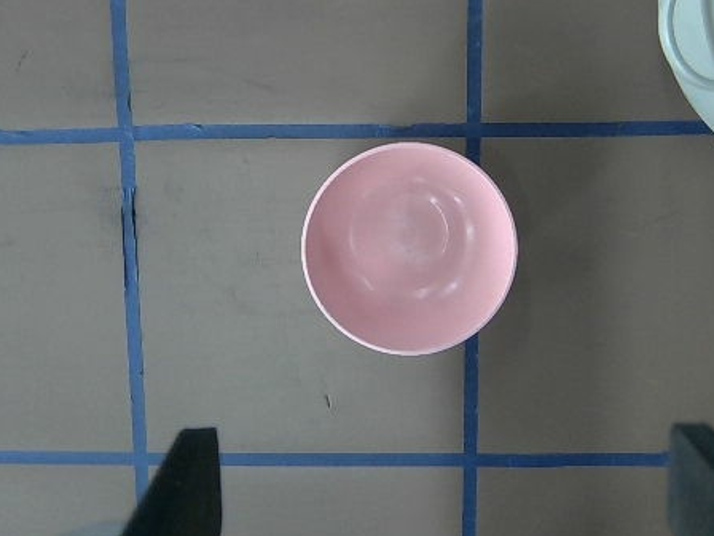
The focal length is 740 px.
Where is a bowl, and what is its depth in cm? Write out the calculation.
Location: (407, 248)
Opposite edges: (333, 173), (483, 323)
Apparent size = √((483 - 333)² + (323 - 173)²) = 212 px
Real size ≈ 13.4 cm
Depth = focal length · real size / apparent size = 740 · 13.4 / 212 = 46.8 cm
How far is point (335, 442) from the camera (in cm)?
53.4
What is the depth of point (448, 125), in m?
0.505
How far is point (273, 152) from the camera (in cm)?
51.0
